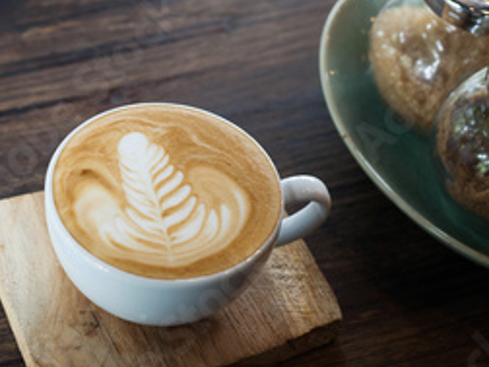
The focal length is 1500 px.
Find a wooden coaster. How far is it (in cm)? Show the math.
Pixel: (136, 352)
Endpoints: (4, 305), (330, 340)
Span in pixels = sqrt((330 - 4)**2 + (340 - 305)**2) = 328 px
True span ~ 13.7 cm
Distance = focal length * true span / span in pixels = 1500 * 13.7 / 328 = 62.7 cm
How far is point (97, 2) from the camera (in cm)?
79.2
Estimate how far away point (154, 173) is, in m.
0.62
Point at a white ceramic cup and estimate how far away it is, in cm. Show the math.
Pixel: (185, 290)
Endpoints: (70, 278), (325, 218)
Span in pixels = sqrt((325 - 70)**2 + (278 - 218)**2) = 262 px
True span ~ 10.3 cm
Distance = focal length * true span / span in pixels = 1500 * 10.3 / 262 = 59.0 cm
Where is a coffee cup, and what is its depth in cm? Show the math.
Pixel: (169, 210)
Endpoints: (45, 208), (326, 212)
Span in pixels = sqrt((326 - 45)**2 + (212 - 208)**2) = 281 px
True span ~ 11.4 cm
Distance = focal length * true span / span in pixels = 1500 * 11.4 / 281 = 60.9 cm
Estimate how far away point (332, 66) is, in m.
0.71
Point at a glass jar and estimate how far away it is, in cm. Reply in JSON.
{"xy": [451, 20], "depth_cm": 66.7}
